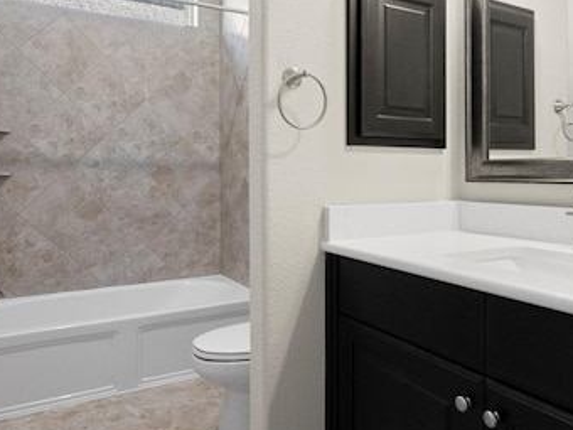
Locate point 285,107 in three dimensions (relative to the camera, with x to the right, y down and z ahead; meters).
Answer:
(0.00, -0.32, 1.43)

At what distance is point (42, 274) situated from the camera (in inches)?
119

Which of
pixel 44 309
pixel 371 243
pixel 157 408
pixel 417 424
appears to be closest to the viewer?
pixel 417 424

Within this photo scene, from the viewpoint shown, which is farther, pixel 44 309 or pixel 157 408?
pixel 44 309

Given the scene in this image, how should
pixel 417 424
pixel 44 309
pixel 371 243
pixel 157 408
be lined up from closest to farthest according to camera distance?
pixel 417 424
pixel 371 243
pixel 157 408
pixel 44 309

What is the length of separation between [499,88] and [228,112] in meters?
2.01

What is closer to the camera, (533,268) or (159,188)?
(533,268)

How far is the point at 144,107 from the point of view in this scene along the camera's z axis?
10.4ft

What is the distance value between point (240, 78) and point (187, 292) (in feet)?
4.59

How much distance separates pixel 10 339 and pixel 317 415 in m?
1.54

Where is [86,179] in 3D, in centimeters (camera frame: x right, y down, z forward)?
(-119, -23, 310)

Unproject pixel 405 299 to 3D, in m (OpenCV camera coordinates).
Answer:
(0.29, 0.20, 1.21)

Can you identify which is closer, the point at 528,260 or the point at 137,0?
the point at 528,260

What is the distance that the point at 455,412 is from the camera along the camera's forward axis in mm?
1097

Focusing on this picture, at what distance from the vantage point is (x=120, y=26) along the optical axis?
3.08 m

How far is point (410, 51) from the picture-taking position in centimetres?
157

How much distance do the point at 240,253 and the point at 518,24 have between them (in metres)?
2.18

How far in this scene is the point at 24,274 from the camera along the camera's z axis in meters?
2.98

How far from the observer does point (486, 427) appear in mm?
1021

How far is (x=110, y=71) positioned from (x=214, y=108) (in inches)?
26.9

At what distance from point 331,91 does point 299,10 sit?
257mm

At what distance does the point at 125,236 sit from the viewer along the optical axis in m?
3.21

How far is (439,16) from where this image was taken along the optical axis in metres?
1.61
